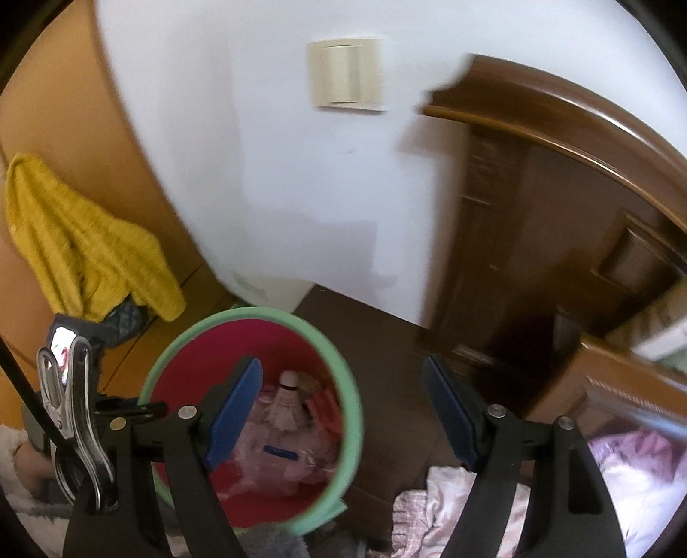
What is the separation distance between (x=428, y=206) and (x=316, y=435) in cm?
31.3

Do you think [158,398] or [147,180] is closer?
[158,398]

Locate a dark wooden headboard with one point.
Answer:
[558, 215]

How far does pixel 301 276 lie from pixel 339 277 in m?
0.128

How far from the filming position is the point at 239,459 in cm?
28.5

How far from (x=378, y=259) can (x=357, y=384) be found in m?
0.211

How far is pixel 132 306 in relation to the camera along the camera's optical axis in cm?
64.3

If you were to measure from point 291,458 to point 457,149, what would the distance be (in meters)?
0.401

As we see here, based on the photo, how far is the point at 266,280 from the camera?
2.454ft

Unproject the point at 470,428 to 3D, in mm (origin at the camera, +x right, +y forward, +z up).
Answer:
(40, 67, -44)

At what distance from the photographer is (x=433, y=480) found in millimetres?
289

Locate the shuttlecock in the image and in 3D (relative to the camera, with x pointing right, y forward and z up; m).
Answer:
(286,399), at (-0.074, 0.318, -0.146)

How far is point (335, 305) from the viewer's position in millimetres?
538

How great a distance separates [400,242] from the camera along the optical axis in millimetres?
358

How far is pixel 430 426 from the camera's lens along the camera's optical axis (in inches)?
14.21

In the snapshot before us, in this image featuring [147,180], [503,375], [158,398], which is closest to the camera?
[158,398]

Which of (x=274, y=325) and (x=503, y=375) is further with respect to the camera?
(x=503, y=375)

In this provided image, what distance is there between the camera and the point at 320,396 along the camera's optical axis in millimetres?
322

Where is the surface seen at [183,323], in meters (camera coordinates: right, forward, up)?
(-0.682, 0.981, -0.159)
